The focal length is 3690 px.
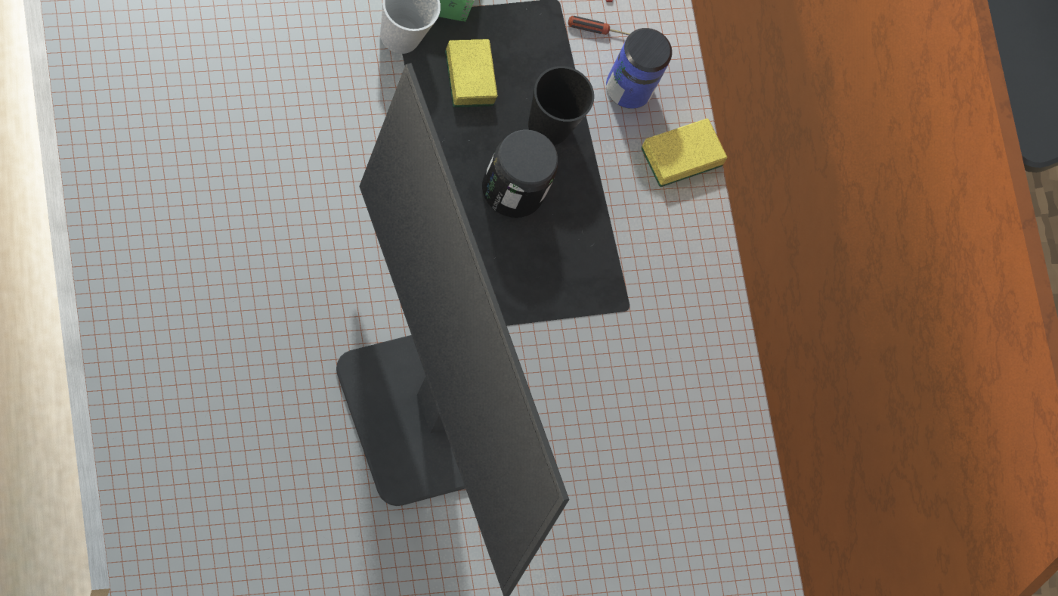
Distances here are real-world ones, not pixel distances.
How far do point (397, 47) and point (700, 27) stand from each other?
92.0 cm

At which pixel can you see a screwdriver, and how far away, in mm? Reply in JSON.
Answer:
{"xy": [591, 26], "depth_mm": 5068}

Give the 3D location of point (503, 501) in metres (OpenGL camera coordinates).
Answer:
(-0.031, -0.248, -4.520)

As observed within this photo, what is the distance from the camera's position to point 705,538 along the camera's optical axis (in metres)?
4.824

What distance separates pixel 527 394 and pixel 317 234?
2.102ft

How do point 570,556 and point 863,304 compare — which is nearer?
point 570,556

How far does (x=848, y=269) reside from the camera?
5.178 meters

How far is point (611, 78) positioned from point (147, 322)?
0.729 metres

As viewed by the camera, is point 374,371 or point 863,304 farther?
point 863,304

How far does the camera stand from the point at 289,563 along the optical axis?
4697mm

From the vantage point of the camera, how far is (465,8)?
16.447 feet

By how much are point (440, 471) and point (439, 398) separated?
137 mm

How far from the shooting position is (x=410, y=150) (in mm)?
4540

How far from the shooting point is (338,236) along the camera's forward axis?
4.887 meters

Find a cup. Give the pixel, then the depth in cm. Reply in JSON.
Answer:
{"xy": [406, 23], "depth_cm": 502.5}

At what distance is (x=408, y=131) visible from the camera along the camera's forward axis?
14.859ft

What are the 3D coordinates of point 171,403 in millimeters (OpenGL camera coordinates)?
(-459, -136, -4749)

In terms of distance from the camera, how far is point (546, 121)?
4.924m
